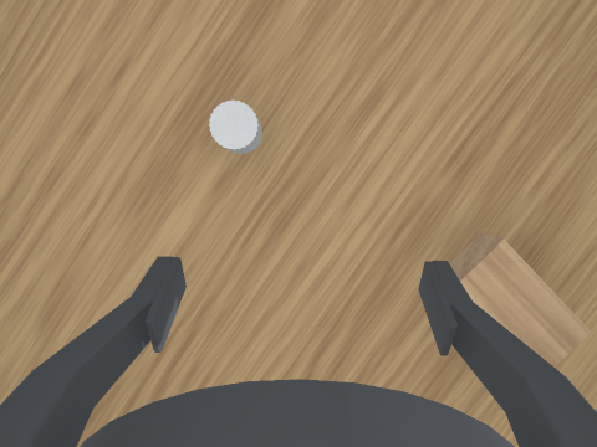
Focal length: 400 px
Q: Test item: indicate whether the spot at (476,49) is located left or right of the gripper.
A: Right.
Q: What side-to-side motion aligns the claw with the cap? No need to be exact.
A: Left 3 cm.
Q: Estimate how far the block sits to the left or right of the gripper tips. No need to be exact.
A: Right 9 cm.
Q: What's the depth of the cap in this frame? No need to be exact.
A: 16 cm.
Q: find the forward offset of the block from the fingertips along the gripper's pointing direction
No need to be exact.
A: 3 cm.
Q: how far till the fingertips are even with the spot at (476,49)
No need to be exact.
A: 10 cm.
